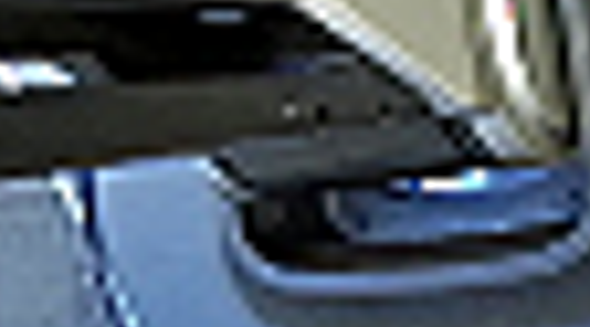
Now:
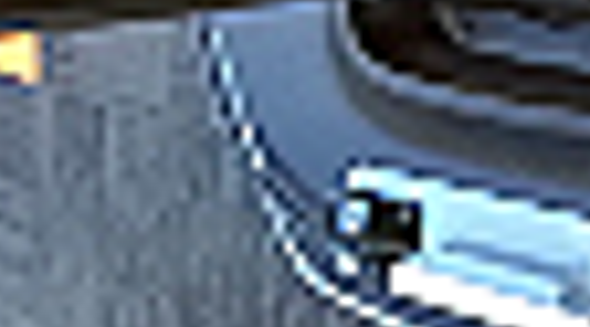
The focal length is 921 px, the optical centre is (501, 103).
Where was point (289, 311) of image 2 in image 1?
out of view
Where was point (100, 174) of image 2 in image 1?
out of view
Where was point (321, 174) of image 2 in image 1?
out of view
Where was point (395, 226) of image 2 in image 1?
out of view
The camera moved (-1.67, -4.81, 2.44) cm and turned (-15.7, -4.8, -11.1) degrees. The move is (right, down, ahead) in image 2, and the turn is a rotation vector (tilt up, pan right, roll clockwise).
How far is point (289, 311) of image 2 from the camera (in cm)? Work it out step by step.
Match in image 1: out of view, so can't triangulate
Estimated depth ~ 98.1 cm
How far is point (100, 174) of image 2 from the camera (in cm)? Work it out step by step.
Match in image 1: out of view, so can't triangulate
Estimated depth ~ 110.2 cm
